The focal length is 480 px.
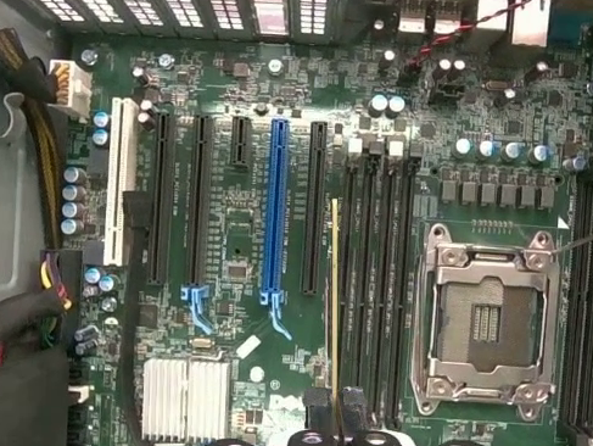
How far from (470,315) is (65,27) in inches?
10.33

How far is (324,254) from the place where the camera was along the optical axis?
257 mm

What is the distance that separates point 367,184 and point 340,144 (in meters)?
0.026

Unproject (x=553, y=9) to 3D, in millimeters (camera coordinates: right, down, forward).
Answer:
(128, -106, 242)

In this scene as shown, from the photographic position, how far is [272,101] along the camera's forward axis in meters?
0.261

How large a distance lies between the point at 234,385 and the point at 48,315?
102mm

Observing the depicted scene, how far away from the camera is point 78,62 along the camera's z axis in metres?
0.264

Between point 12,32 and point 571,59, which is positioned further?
point 571,59

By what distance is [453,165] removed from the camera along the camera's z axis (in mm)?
257

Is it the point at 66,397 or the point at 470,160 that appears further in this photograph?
the point at 470,160

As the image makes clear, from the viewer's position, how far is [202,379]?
0.812ft

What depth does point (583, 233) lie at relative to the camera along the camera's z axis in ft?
0.824

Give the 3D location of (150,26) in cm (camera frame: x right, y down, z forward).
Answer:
(-7.5, -10.1, 25.3)

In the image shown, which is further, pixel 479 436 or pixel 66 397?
pixel 479 436

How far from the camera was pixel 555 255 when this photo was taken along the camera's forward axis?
0.822ft

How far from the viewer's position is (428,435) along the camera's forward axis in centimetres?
25.1

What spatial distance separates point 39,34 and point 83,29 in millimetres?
23
